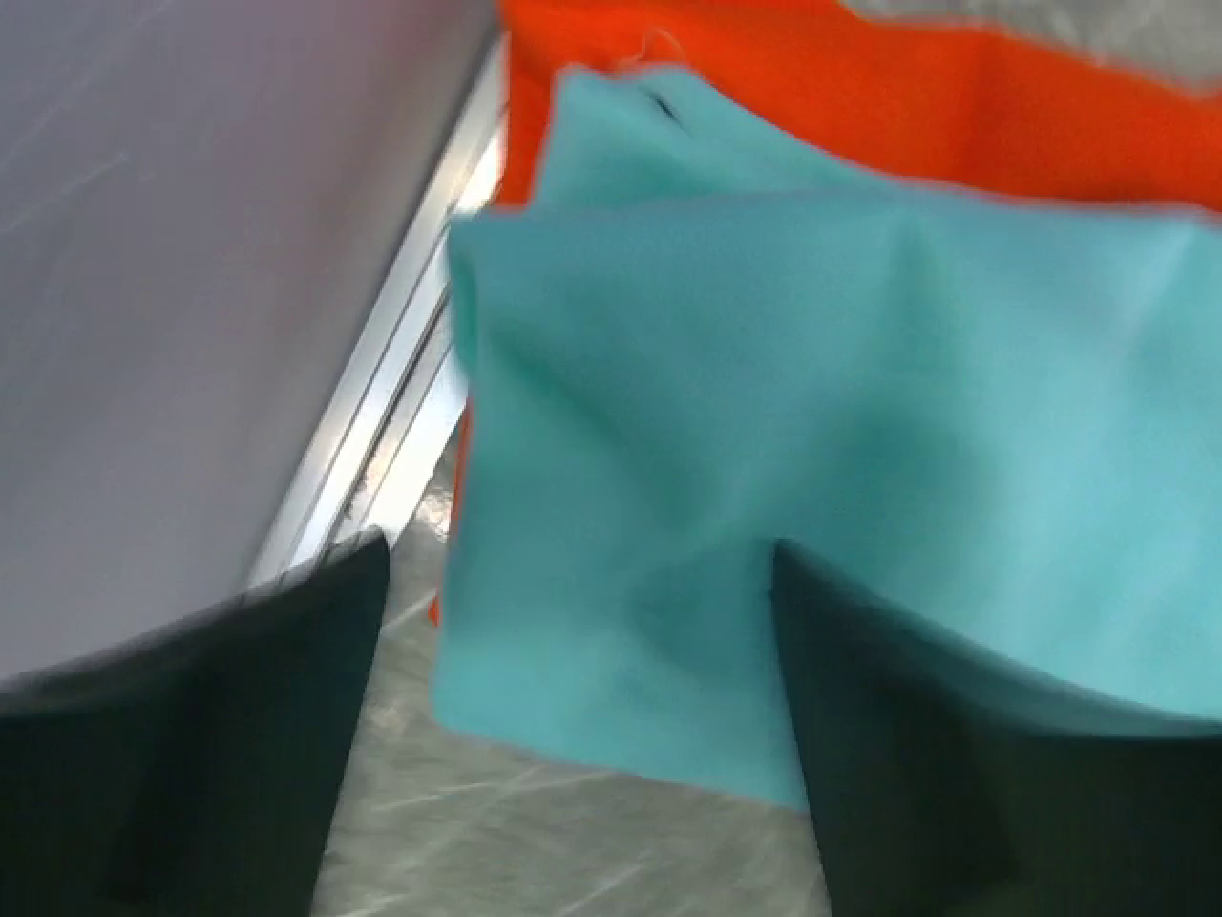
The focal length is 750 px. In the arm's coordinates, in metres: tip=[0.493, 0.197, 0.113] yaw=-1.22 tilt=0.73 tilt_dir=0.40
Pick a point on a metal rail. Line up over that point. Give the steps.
Metal rail: pixel (392, 363)
Spot straight below the gripper: (585, 531)
Gap right in the picture ≈ -0.075 m
Gap up in the picture ≈ 0.034 m
Picture right, in the arm's axes = (cos(yaw), sin(yaw)) = (cos(-1.22), sin(-1.22)) = (0.344, -0.939)
Picture up, in the arm's axes = (-sin(yaw), cos(yaw)) = (0.939, 0.344)
Move = gap right · picture right + gap up · picture up = -0.075 · (0.344, -0.939) + 0.034 · (0.939, 0.344) = (0.006, 0.082) m
New position = tip + move = (0.493, 0.197) + (0.006, 0.082) = (0.499, 0.279) m
Distance to move = √(0.006² + 0.082²) = 0.082 m
Lined up before moving (within 0.02 m)? 0.082 ≥ 0.02, so no
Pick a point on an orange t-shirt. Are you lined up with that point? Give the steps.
Orange t-shirt: pixel (917, 96)
Spot straight below the gripper: (585, 531)
Gap right in the picture ≈ 0.081 m
Gap up in the picture ≈ 0.106 m
Picture right, in the arm's axes = (cos(yaw), sin(yaw)) = (cos(-1.22), sin(-1.22)) = (0.344, -0.939)
Picture up, in the arm's axes = (-sin(yaw), cos(yaw)) = (0.939, 0.344)
Move = gap right · picture right + gap up · picture up = 0.081 · (0.344, -0.939) + 0.106 · (0.939, 0.344) = (0.127, -0.040) m
New position = tip + move = (0.493, 0.197) + (0.127, -0.040) = (0.620, 0.157) m
Distance to move = √(0.127² + (-0.040)²) = 0.133 m
Lined up (within 0.02 m)? 0.133 ≥ 0.02, so no
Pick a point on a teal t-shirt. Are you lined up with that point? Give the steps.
Teal t-shirt: pixel (821, 383)
Spot straight below the gripper: (585, 531)
Gap right in the picture ≈ 0.047 m
Gap up in the picture ≈ 0.034 m
Picture right, in the arm's axes = (cos(yaw), sin(yaw)) = (cos(-1.22), sin(-1.22)) = (0.344, -0.939)
Picture up, in the arm's axes = (-sin(yaw), cos(yaw)) = (0.939, 0.344)
Move = gap right · picture right + gap up · picture up = 0.047 · (0.344, -0.939) + 0.034 · (0.939, 0.344) = (0.048, -0.032) m
New position = tip + move = (0.493, 0.197) + (0.048, -0.032) = (0.541, 0.165) m
Distance to move = √(0.048² + (-0.032)²) = 0.058 m
Lined up (within 0.02 m)? 0.058 ≥ 0.02, so no
